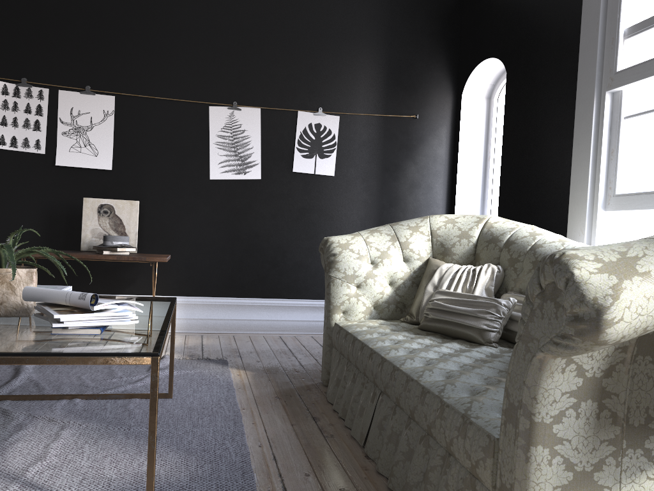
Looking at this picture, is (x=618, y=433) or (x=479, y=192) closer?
(x=618, y=433)

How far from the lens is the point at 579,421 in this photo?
1383 mm

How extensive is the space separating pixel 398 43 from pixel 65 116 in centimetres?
313

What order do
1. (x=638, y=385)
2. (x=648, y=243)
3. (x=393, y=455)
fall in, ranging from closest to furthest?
1. (x=648, y=243)
2. (x=638, y=385)
3. (x=393, y=455)

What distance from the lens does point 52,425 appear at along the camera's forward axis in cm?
262

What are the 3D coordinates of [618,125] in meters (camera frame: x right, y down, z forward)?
(1.74, -0.78, 3.38)

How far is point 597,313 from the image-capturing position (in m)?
1.16

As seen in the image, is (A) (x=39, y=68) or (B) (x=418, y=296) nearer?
(B) (x=418, y=296)

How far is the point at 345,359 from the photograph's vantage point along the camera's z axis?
3.18 meters

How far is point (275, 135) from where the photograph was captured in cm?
527

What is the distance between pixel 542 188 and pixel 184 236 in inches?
120

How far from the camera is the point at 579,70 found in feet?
11.9

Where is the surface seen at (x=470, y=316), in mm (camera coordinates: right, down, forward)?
(718, 297, 2836)

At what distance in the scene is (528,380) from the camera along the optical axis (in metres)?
1.37

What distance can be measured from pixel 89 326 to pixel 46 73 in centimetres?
373

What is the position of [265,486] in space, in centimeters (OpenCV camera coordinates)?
(-23, 86, 211)

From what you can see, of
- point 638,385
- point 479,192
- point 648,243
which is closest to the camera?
point 648,243

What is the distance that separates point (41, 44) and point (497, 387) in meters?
4.71

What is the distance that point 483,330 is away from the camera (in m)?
2.75

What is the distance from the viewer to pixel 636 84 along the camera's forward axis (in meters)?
3.24

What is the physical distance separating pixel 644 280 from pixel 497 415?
72 centimetres

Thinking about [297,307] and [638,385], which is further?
[297,307]

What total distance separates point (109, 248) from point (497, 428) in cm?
357
